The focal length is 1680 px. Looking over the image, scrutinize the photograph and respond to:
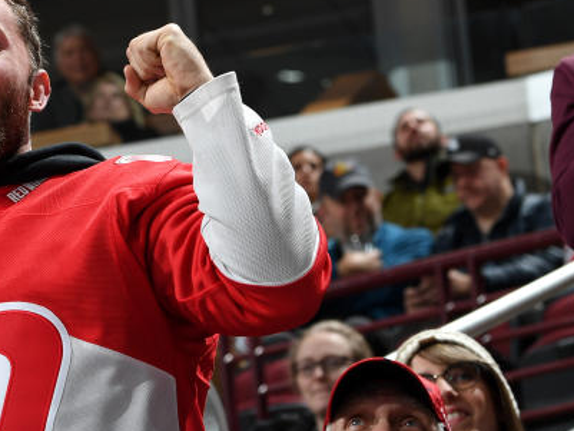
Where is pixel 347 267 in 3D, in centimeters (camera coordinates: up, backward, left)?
(-22, -724, -26)

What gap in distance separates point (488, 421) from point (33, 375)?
1.99 m

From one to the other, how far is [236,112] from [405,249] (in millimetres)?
5453

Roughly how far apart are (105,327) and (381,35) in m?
8.80

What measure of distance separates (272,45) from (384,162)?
1432 millimetres

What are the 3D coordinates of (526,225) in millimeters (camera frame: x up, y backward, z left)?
(-40, -6809, -960)

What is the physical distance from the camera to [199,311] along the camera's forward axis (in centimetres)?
212

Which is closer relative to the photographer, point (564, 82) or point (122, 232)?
point (122, 232)

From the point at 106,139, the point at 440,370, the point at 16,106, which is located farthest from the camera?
the point at 106,139

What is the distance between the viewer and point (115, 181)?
2289 mm

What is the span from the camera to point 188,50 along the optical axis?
6.74 feet

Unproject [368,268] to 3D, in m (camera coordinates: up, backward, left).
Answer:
(-0.23, -7.25, -0.35)

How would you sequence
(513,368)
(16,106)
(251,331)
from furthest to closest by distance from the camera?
(513,368) → (16,106) → (251,331)

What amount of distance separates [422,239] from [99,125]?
3.31m

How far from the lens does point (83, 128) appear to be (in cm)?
1006

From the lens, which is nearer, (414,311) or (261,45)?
(414,311)

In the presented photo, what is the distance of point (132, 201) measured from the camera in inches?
87.8

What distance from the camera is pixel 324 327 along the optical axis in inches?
216

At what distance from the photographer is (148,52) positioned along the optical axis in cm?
209

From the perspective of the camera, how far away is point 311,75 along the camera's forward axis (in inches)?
425

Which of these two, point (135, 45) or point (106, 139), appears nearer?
point (135, 45)

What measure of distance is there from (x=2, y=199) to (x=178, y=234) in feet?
1.11

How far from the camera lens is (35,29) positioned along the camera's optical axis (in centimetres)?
255
